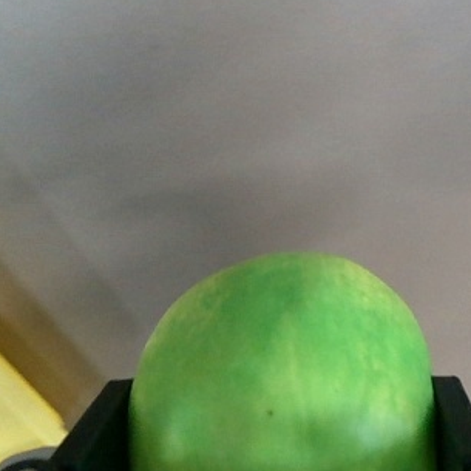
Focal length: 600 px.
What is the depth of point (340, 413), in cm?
12.1
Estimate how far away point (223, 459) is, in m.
0.117
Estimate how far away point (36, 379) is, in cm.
34.9
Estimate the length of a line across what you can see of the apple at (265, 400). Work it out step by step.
Actual size: about 6.9 cm
Edges: (130, 400), (433, 400)
Size in the image = 433 - 130 = 303 px
